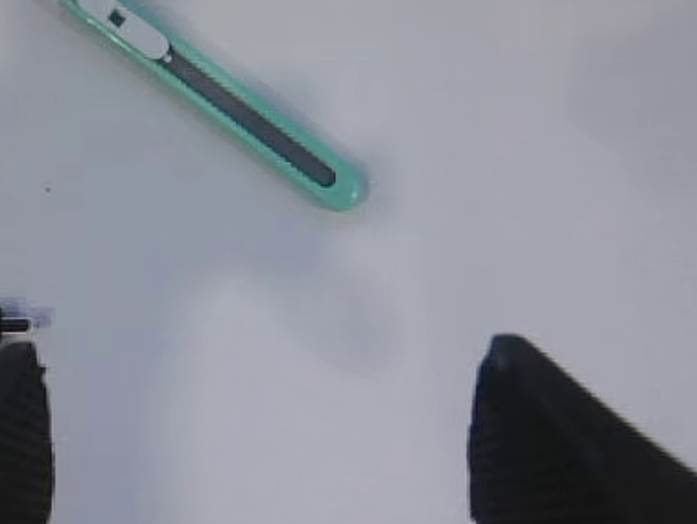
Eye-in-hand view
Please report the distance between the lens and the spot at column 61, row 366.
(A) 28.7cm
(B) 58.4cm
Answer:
A
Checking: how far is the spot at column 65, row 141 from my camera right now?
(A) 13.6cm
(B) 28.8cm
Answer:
B
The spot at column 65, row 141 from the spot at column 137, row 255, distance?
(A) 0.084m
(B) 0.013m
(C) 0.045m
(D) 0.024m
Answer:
C
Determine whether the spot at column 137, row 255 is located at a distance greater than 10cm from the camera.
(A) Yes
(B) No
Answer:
A
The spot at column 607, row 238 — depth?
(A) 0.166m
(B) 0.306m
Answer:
B
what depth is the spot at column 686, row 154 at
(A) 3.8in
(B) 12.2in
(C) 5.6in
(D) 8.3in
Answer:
B
